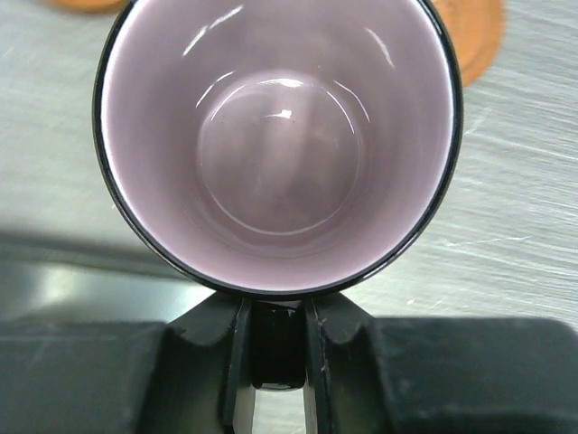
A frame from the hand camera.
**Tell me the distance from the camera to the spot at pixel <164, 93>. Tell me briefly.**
I'd say 10.6 cm.

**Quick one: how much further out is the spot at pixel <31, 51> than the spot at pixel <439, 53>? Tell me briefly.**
Roughly 14.6 cm farther from the camera.

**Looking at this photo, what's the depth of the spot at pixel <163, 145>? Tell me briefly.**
Estimated at 11.0 cm.

